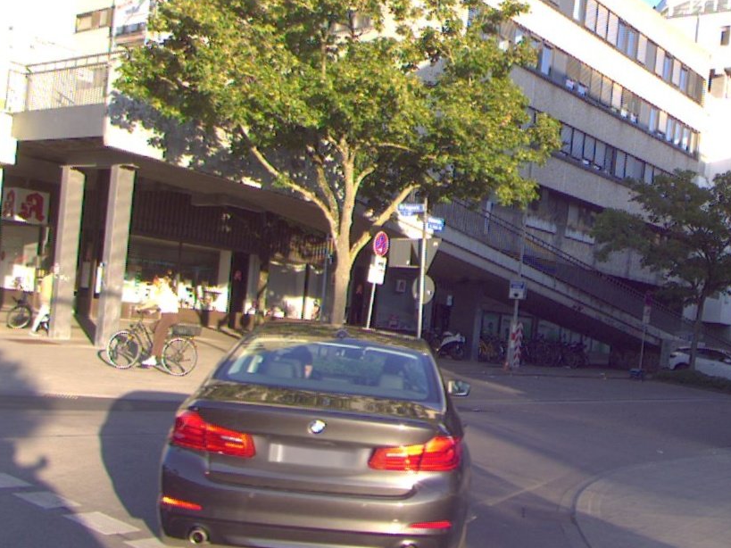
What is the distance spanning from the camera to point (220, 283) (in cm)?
3756

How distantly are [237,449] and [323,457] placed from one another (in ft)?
1.45

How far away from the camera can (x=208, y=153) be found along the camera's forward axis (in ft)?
74.0

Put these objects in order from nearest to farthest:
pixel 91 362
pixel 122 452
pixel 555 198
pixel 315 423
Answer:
pixel 315 423 < pixel 122 452 < pixel 91 362 < pixel 555 198

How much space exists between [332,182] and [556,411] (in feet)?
32.5

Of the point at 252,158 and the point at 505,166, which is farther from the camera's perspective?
the point at 252,158

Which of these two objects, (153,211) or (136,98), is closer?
(136,98)

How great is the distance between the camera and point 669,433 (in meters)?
16.1

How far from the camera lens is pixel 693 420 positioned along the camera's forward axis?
18.9m

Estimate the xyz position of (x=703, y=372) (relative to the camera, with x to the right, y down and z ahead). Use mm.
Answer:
(14259, 3956, 35282)

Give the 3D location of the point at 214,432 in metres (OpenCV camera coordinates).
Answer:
(-0.73, 0.77, 4.57)

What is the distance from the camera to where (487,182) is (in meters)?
20.9

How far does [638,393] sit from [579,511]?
20557mm

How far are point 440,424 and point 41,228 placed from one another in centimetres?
3341

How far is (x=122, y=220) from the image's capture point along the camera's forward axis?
869 inches

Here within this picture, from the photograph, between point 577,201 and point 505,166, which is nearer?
point 505,166

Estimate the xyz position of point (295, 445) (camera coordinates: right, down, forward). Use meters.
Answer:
(-0.35, 0.86, 4.68)

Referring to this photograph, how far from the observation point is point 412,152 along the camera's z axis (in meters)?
19.6

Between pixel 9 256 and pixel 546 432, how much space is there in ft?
98.0

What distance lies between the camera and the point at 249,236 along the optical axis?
32874mm

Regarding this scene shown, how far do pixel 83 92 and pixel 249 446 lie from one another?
19.4m

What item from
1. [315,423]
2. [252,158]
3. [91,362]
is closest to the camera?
[315,423]

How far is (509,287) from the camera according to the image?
95.5 ft
